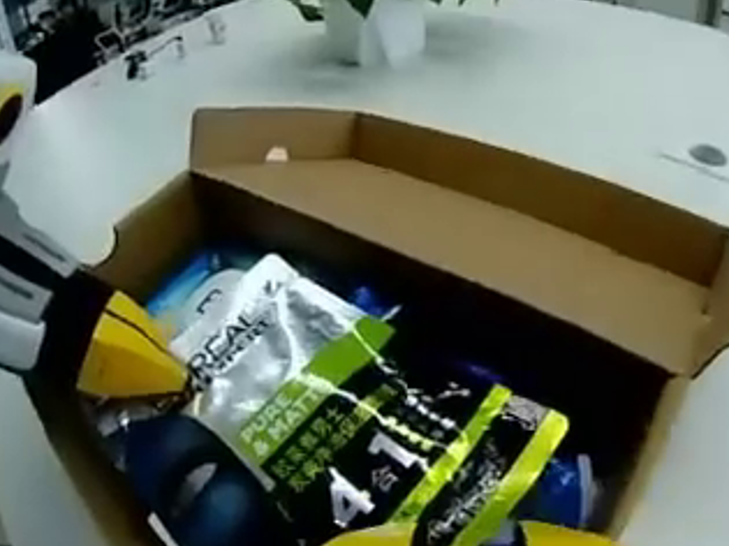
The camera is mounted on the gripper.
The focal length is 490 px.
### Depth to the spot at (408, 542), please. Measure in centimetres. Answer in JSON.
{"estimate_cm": 9.2}

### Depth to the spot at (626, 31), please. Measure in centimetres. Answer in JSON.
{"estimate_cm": 66.3}

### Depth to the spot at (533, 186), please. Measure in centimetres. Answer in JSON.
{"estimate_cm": 30.3}

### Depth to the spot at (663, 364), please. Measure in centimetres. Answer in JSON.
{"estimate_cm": 13.0}

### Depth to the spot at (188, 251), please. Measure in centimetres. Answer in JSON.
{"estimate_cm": 31.1}

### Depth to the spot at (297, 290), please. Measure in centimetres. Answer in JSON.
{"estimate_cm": 21.3}

